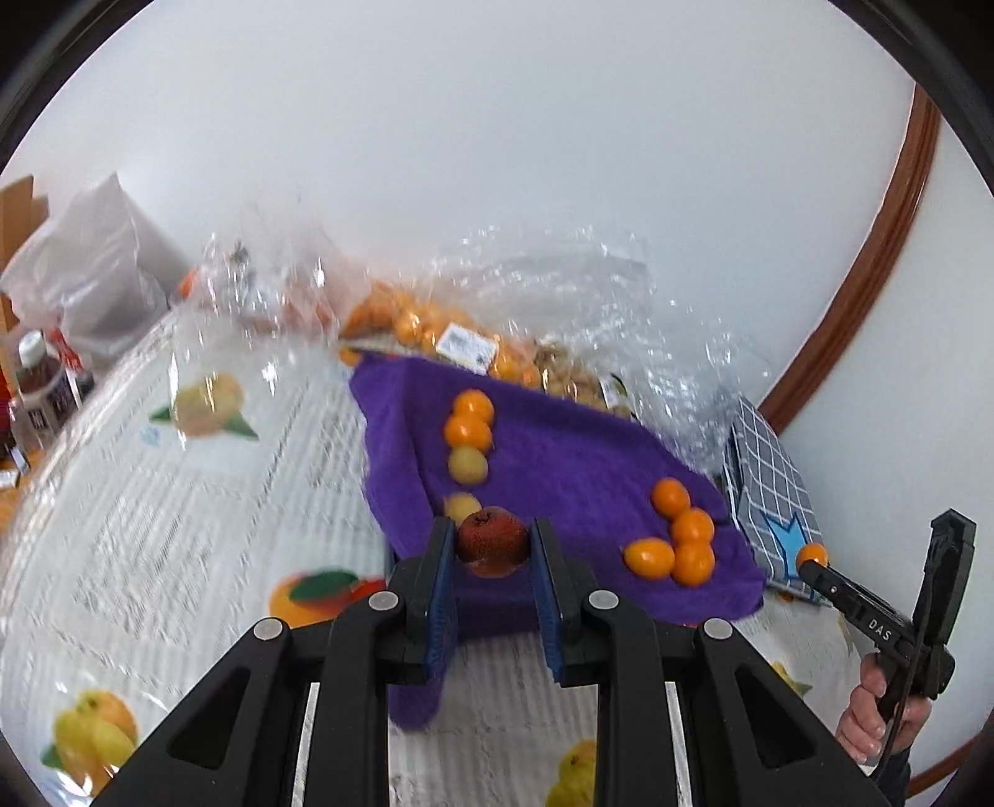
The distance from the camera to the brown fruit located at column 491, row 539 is 11 centimetres.
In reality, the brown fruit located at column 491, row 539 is 2 centimetres wide.
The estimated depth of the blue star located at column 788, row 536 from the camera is 39 centimetres.
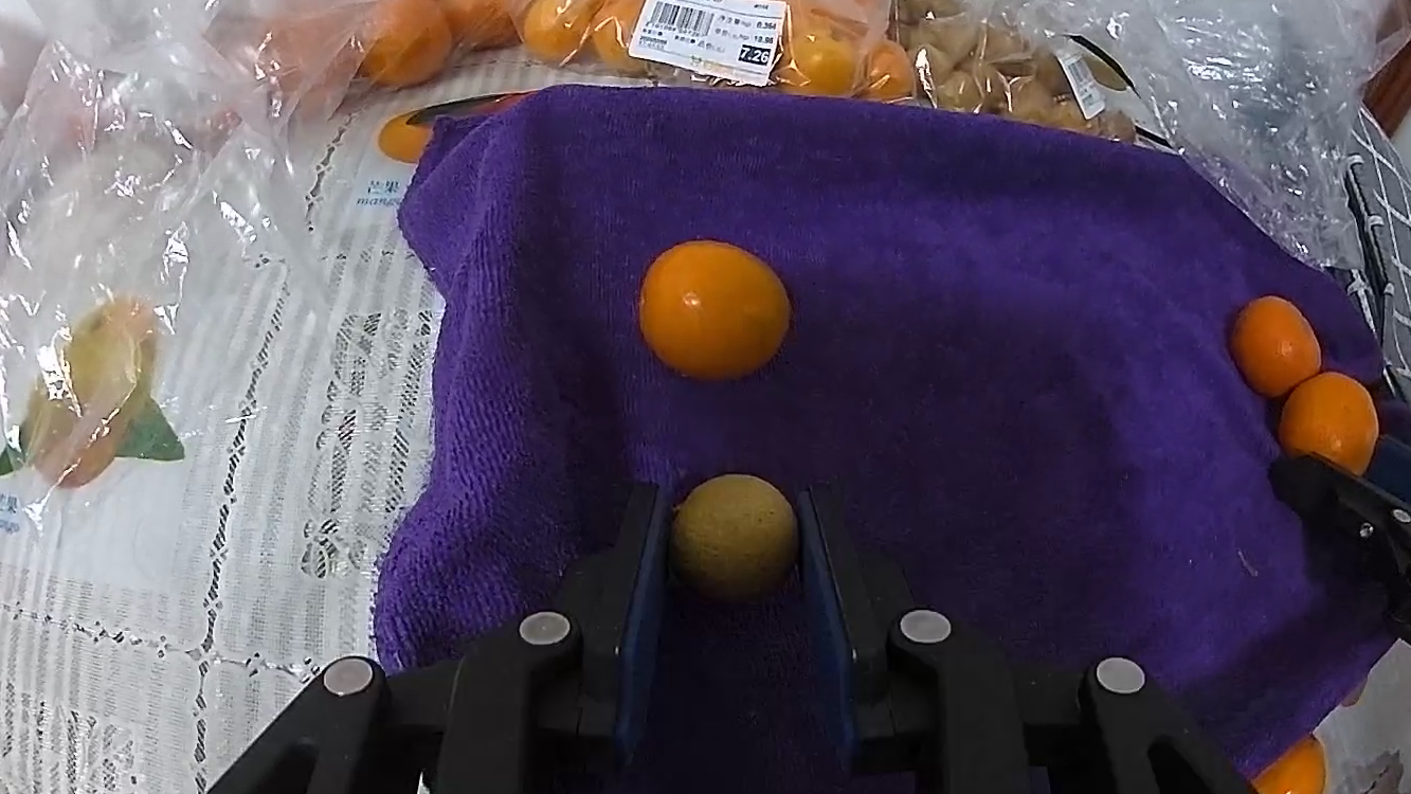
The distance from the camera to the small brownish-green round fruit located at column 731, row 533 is 11 centimetres.
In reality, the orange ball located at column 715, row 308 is 3 centimetres wide.
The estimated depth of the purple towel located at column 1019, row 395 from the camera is 17 centimetres.
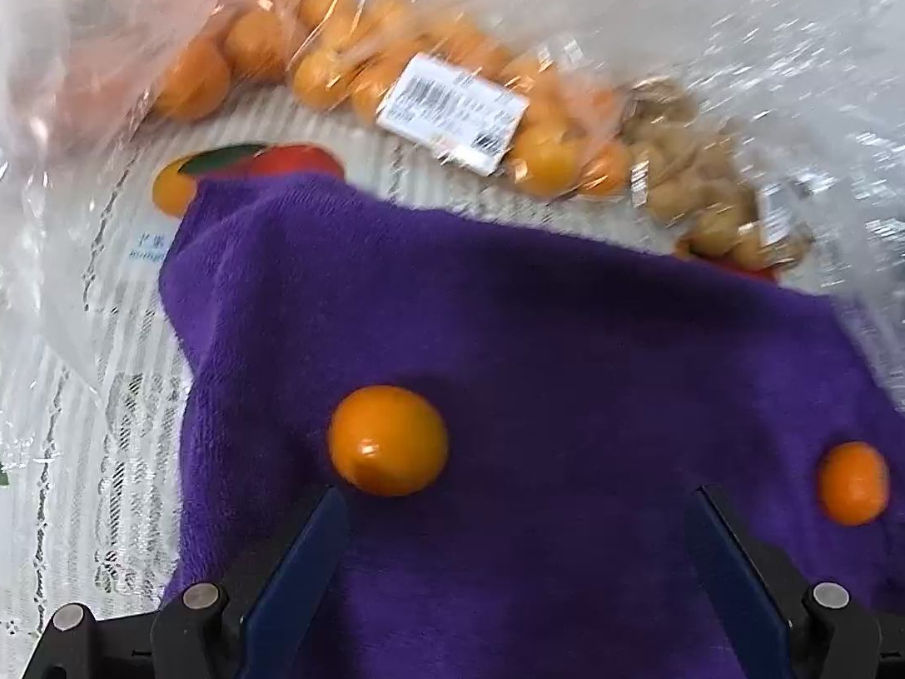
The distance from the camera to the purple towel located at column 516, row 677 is 14 centimetres.
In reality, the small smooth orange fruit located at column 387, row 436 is 3 centimetres wide.
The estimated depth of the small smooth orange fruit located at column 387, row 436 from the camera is 13 centimetres.
